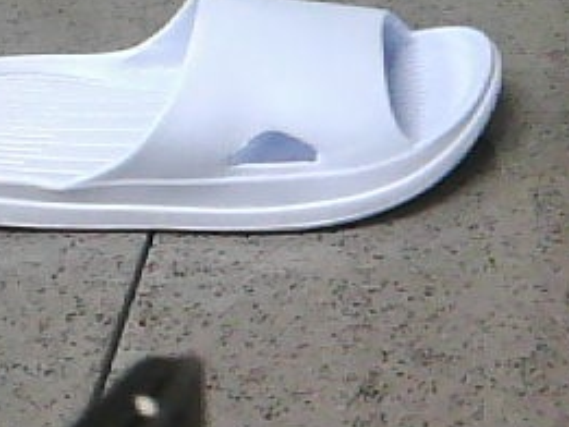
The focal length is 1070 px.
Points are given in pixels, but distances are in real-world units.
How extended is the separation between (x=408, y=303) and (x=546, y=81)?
0.478ft

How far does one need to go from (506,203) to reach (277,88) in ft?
0.314

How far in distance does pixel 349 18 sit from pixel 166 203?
0.338 ft

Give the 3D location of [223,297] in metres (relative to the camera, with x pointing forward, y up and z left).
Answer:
(0.376, -0.029, 0.021)

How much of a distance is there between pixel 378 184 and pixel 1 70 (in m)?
0.170

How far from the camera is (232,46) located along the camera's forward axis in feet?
1.294

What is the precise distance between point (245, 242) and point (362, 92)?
0.230 ft

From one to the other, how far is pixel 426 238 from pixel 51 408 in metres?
0.139

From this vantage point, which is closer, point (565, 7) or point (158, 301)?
point (158, 301)

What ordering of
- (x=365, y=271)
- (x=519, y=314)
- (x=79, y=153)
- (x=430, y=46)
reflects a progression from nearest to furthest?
(x=519, y=314)
(x=365, y=271)
(x=79, y=153)
(x=430, y=46)

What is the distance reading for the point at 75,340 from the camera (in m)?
0.368

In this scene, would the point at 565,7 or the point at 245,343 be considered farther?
the point at 565,7

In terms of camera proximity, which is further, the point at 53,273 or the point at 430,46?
the point at 430,46

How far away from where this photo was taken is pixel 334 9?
42.5cm

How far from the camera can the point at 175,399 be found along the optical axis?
4.16 inches

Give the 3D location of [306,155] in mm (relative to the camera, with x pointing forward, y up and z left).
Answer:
(387, 21, -8)

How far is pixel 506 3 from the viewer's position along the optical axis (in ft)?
1.665

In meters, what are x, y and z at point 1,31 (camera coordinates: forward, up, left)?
(0.533, 0.089, 0.137)

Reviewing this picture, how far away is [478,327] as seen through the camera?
35.1 centimetres

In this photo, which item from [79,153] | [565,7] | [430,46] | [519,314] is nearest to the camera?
[519,314]

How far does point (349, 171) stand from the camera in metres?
0.386

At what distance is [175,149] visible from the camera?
382mm

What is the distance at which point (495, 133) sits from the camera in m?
0.430
